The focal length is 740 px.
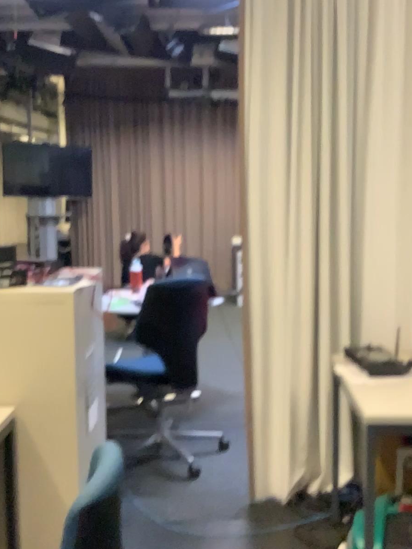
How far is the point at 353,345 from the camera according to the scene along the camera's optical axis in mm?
3333

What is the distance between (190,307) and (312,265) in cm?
80

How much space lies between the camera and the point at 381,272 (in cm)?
332

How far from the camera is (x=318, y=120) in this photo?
3200 millimetres

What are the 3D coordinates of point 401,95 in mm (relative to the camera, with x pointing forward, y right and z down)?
(3172, 847, -772)

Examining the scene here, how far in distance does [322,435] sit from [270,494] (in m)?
0.36

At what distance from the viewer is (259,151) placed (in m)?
3.20

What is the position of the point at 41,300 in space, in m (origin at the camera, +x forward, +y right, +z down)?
(2.52, -0.55, 0.09)

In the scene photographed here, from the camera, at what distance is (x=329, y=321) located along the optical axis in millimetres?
3318

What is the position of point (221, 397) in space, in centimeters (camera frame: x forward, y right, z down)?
(490, 10, 81)

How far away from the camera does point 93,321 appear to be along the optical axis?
9.45 feet

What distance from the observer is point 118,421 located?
4.50 meters

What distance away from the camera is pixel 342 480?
3.40 metres

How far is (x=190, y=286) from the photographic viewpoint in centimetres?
382
